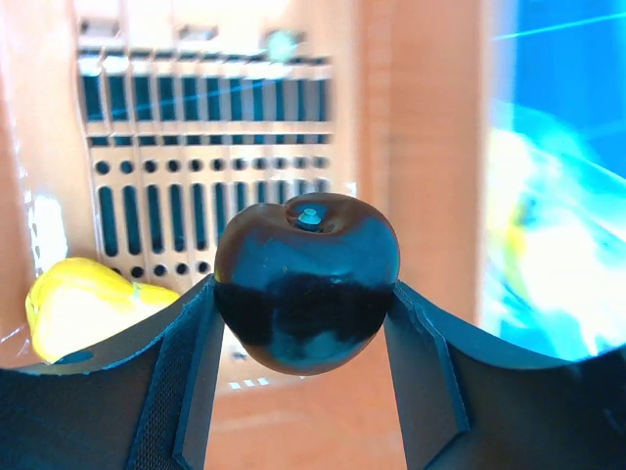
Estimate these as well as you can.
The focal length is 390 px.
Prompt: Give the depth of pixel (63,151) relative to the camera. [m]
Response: Approximately 0.268 metres

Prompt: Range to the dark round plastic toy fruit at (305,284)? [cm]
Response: Approximately 11.3 centimetres

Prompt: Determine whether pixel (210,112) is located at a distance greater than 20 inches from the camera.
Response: No

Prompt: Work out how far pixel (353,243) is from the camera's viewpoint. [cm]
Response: Approximately 11.9 centimetres

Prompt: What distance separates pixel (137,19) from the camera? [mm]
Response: Approximately 272 millimetres

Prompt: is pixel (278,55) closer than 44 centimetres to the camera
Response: Yes

